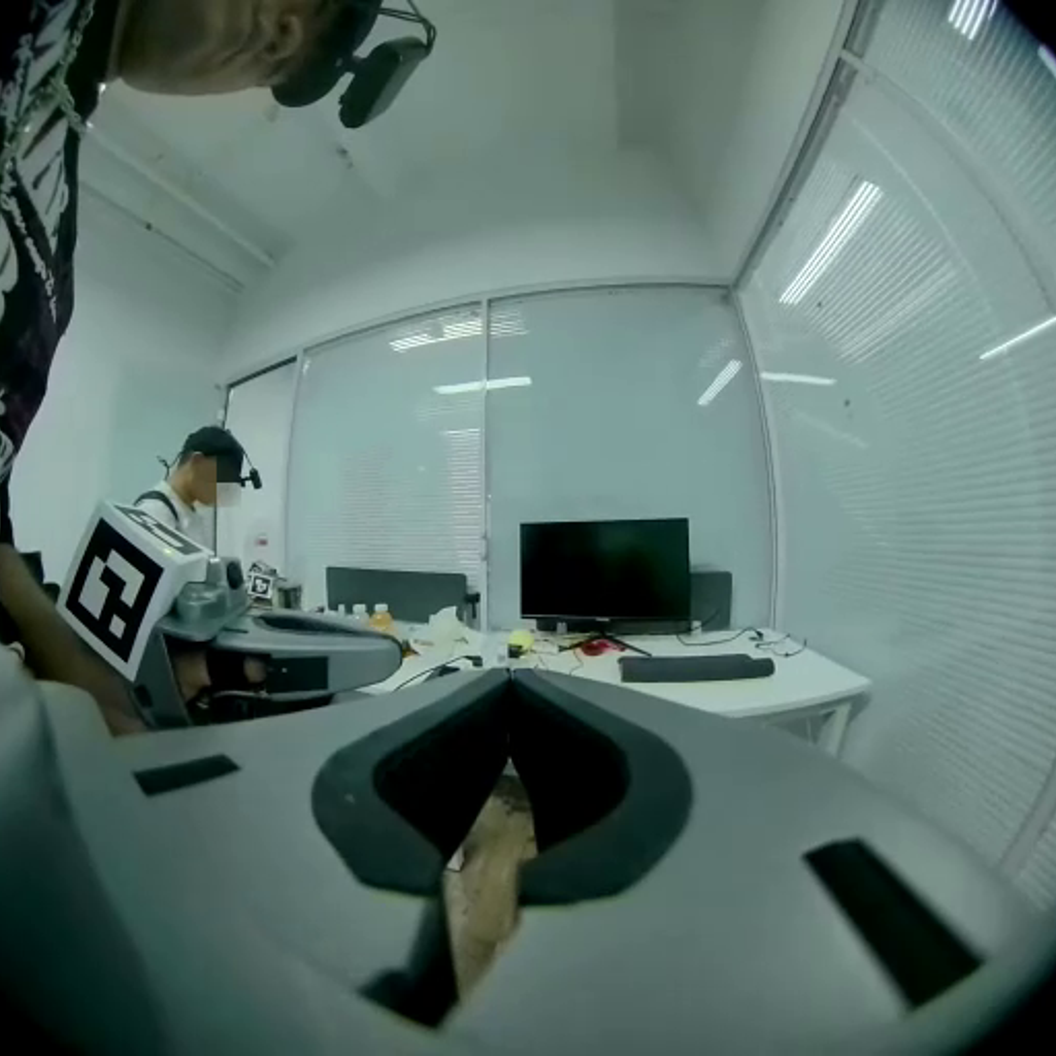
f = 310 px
- How much is the width of the black monitor, in cm?
- 35.6 cm.
- I need the length of the black monitor. Answer in cm.
- 61.6 cm.
